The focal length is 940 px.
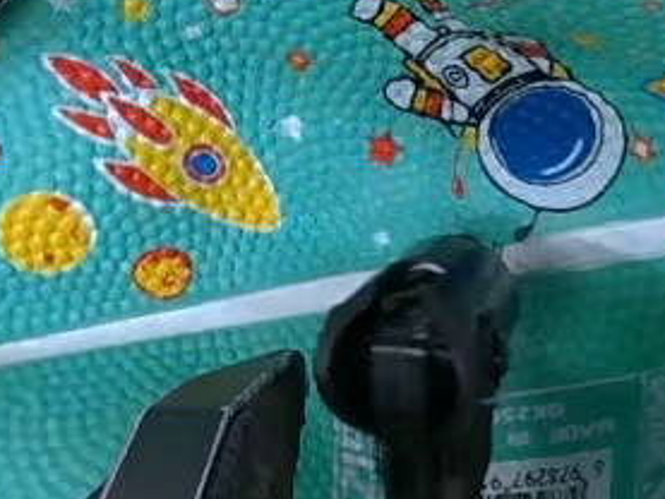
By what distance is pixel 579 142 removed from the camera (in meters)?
0.125

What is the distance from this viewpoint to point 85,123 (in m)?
0.134

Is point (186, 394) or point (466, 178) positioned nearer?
point (186, 394)

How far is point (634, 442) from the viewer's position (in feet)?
0.385

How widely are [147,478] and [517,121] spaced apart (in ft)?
0.255

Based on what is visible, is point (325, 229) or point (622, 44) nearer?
point (622, 44)

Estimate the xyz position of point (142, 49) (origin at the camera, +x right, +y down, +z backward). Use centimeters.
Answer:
(-2.5, -2.7, -13.2)

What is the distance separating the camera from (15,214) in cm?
13.6

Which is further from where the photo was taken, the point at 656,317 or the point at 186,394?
the point at 656,317

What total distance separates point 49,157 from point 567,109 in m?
0.071

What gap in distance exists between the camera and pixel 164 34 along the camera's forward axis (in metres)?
0.131

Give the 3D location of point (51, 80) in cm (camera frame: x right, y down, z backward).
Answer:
(-3.7, -2.2, -13.2)

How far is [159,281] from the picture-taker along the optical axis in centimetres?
14.1

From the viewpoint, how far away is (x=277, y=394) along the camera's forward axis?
0.314ft

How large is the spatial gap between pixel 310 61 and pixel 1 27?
40 mm

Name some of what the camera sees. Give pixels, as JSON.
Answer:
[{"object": "needle", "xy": [428, 356]}]

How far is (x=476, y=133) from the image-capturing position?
13.1 cm

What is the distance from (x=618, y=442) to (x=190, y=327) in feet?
0.209
